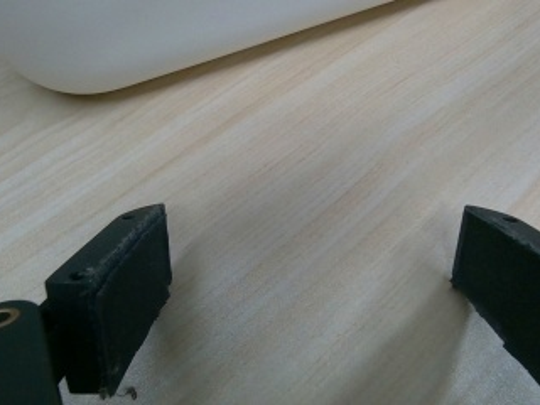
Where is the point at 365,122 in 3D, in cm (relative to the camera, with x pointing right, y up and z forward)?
(4.2, 3.5, 15.9)

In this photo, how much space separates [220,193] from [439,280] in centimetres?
8.7

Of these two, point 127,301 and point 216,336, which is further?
point 216,336

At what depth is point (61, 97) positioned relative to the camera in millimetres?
174

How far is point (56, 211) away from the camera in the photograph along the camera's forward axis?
14.4 centimetres

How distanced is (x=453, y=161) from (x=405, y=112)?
30mm

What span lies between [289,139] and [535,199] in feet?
0.33

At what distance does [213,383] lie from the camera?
114mm

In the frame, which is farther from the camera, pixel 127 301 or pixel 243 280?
pixel 243 280

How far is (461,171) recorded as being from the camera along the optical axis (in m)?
0.15

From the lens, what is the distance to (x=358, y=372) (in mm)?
114

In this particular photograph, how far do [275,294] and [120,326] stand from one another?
6.4cm

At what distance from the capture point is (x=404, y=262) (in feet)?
0.43

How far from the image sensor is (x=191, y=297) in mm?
126

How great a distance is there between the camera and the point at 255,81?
17.3cm

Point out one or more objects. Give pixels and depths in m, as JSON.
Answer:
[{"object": "bin", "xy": [142, 43], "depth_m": 0.152}]

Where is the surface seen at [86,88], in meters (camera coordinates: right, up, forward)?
(-0.079, 0.049, 0.160)

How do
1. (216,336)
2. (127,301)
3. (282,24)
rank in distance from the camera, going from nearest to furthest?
(127,301), (216,336), (282,24)
